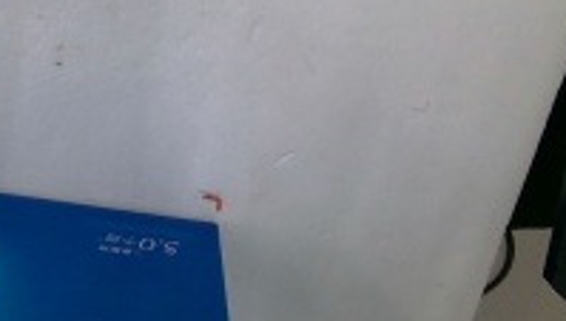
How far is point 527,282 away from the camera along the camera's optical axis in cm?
121.1

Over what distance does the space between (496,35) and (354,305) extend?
0.146 meters

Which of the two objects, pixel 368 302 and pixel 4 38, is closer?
pixel 4 38

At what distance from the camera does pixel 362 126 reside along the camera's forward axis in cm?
28.6

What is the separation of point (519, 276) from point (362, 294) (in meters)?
0.973

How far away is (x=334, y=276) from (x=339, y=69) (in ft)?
0.347

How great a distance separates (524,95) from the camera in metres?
0.294

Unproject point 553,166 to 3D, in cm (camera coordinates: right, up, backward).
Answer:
(18.0, -0.4, -44.1)

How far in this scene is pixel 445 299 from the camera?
331 mm

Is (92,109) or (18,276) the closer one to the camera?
(18,276)

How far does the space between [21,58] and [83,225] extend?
0.251 ft

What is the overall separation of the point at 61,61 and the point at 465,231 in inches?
8.19

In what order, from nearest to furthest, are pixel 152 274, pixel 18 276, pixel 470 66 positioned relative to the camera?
1. pixel 18 276
2. pixel 152 274
3. pixel 470 66

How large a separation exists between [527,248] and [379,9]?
101.6cm

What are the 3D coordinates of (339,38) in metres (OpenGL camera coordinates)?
(0.023, 0.052, -0.269)

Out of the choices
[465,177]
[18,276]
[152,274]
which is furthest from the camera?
[465,177]

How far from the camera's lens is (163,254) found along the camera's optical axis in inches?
10.03

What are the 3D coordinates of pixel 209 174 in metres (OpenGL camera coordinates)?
(-0.035, -0.006, -0.282)

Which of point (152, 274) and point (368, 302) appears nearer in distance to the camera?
point (152, 274)

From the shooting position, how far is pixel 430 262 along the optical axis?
32.0 cm

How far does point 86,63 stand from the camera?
254 millimetres

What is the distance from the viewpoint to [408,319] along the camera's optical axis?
332 millimetres

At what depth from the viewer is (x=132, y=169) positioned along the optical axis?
275 millimetres
